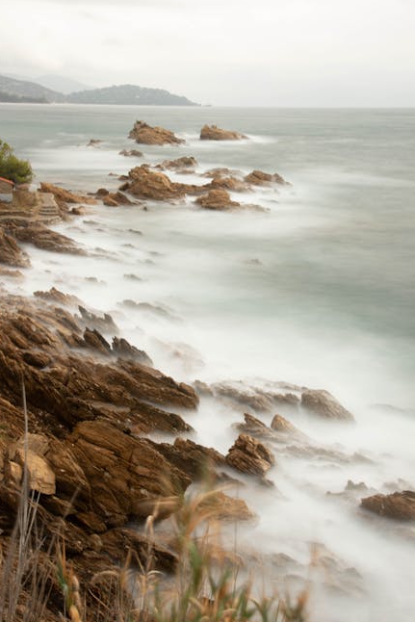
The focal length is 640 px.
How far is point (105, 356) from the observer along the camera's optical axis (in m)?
17.9

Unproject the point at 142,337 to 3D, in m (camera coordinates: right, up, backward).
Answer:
(-2.15, -0.88, -21.28)

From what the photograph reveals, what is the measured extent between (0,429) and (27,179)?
96.3ft

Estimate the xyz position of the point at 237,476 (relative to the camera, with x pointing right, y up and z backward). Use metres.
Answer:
(0.65, -3.57, -13.75)

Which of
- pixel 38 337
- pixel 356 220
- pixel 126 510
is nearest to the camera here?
pixel 126 510

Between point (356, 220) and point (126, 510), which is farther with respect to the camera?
point (356, 220)

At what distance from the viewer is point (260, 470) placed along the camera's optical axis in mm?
13777

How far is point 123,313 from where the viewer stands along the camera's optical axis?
23256mm

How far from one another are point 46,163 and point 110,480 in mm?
59311

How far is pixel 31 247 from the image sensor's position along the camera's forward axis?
28.9 m

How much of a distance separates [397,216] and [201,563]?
46509 millimetres

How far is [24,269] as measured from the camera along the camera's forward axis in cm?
2529

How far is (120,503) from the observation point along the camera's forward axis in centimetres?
1134

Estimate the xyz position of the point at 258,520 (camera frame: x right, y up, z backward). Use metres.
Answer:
(1.01, -4.16, -12.60)

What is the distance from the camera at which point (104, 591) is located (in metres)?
8.00

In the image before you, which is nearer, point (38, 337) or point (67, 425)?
point (67, 425)

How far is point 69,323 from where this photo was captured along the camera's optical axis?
1961 cm

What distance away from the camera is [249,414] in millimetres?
16307

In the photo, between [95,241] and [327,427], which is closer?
[327,427]

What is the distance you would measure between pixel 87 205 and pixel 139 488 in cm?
3268

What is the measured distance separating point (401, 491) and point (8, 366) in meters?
8.94

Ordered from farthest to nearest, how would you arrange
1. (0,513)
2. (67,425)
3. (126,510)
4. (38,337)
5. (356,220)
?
1. (356,220)
2. (38,337)
3. (67,425)
4. (126,510)
5. (0,513)

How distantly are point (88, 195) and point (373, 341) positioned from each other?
28094 millimetres
